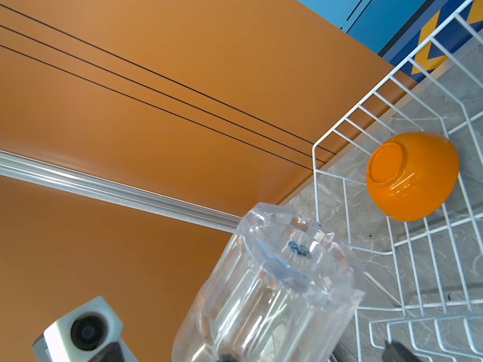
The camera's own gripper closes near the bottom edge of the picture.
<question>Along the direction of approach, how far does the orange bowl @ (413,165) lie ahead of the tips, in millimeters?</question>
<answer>approx. 236 millimeters</answer>
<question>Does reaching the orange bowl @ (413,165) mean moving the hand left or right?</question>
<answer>right</answer>
